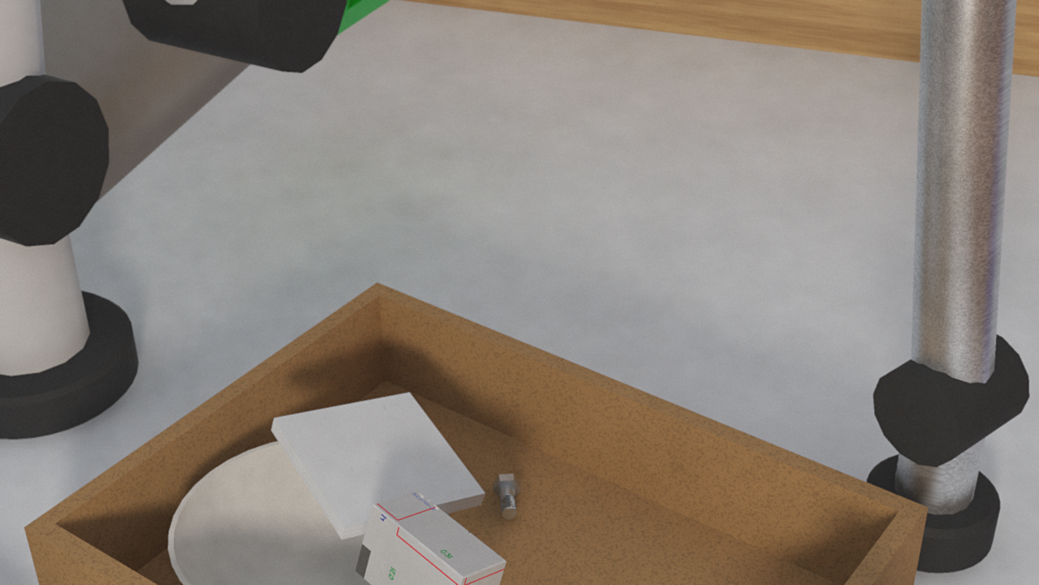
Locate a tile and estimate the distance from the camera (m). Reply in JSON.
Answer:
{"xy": [373, 459], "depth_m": 0.859}

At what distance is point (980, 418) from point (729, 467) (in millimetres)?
148

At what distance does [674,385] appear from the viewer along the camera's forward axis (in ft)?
3.425

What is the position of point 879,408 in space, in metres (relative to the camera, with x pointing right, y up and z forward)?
(0.208, -0.067, 0.861)

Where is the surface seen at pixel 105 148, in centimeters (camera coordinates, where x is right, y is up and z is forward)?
(-27.0, 9.4, 97.3)

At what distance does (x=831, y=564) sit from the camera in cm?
87.2

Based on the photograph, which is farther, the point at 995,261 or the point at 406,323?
the point at 406,323

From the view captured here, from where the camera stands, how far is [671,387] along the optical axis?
1042mm

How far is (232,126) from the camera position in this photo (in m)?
1.383

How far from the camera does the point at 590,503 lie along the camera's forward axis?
36.94 inches

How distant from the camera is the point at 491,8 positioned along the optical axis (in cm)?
159.9

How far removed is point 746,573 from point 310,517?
0.266m

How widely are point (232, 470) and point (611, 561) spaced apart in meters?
0.234

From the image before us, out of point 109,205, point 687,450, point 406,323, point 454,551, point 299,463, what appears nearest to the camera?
point 454,551

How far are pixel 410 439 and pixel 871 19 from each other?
2.638 ft

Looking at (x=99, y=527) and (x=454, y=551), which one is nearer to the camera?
(x=454, y=551)

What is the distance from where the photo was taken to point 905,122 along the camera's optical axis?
4.506 ft

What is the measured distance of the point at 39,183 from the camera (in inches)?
36.44
